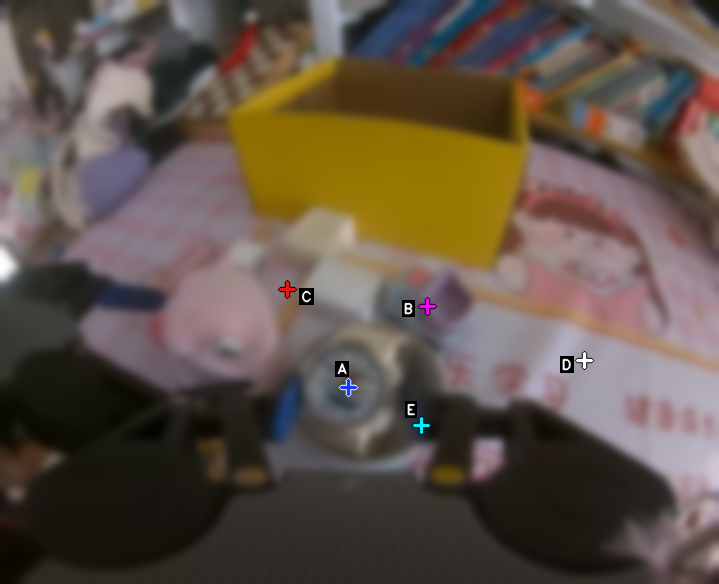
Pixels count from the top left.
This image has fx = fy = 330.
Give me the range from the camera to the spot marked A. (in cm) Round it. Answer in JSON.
{"answer_cm": 13}

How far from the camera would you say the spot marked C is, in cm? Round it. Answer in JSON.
{"answer_cm": 27}

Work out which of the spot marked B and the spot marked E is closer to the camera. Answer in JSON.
{"answer": "spot marked E"}

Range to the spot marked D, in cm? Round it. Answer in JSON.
{"answer_cm": 21}

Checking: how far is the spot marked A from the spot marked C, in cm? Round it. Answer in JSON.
{"answer_cm": 16}

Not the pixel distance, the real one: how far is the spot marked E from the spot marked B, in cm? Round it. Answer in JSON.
{"answer_cm": 11}

